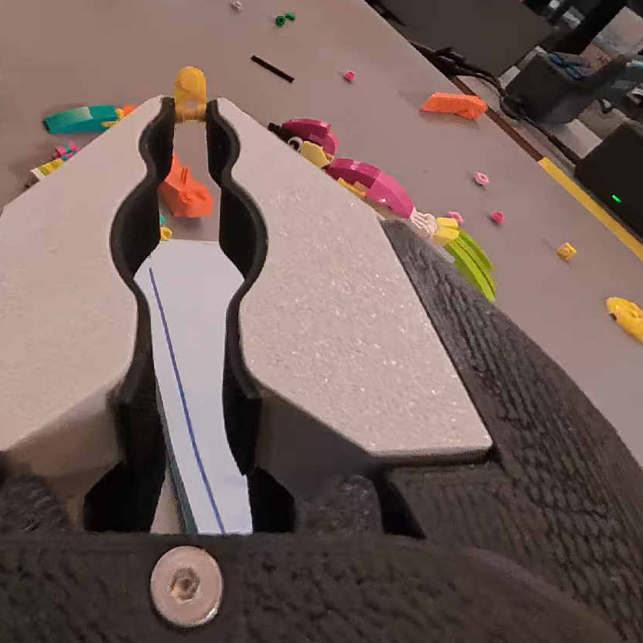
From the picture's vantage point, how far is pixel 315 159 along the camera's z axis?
1.058 ft

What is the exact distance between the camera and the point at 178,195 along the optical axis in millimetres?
253

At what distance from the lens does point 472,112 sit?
0.505 metres

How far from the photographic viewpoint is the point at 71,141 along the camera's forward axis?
24.8 cm

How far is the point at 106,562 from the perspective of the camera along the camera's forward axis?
2.21 inches

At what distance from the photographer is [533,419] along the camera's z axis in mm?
78

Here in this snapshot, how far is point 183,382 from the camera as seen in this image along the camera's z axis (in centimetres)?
21.5
